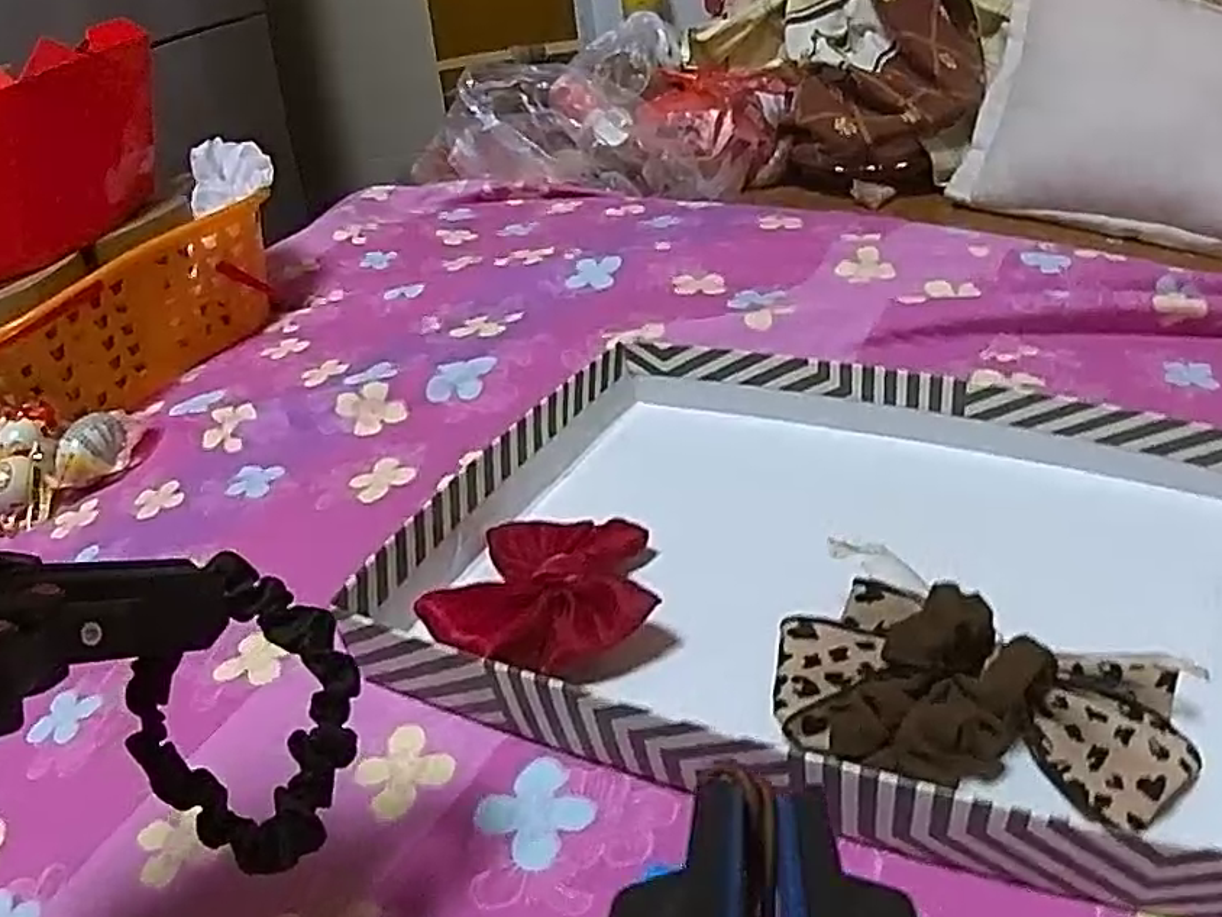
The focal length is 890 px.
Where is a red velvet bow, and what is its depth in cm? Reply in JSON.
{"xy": [553, 590], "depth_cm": 31.1}
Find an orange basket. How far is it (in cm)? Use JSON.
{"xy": [119, 322], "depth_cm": 53.0}
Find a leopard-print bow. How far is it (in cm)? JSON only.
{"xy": [973, 698], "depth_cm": 25.1}
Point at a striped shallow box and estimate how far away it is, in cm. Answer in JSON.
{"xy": [1075, 839], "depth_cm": 20.5}
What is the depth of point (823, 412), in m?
0.421
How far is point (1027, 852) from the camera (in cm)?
21.7
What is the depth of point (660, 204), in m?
0.805
